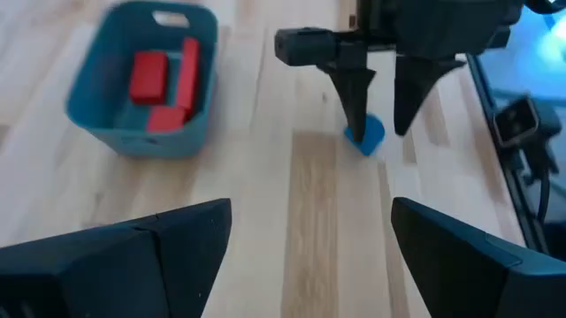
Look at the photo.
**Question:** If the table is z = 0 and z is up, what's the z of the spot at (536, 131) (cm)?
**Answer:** 5.0 centimeters

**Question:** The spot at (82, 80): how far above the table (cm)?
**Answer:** 5.4 centimeters

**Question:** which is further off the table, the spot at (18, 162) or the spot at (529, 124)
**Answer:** the spot at (529, 124)

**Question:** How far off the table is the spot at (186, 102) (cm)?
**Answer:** 3.1 centimeters

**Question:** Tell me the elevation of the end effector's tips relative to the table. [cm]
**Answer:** 15.0 centimeters

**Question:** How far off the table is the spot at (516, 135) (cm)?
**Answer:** 3.1 centimeters

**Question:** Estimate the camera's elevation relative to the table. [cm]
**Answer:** 25.5 centimeters

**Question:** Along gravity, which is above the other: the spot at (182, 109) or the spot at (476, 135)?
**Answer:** the spot at (182, 109)

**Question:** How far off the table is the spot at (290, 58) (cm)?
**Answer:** 11.2 centimeters

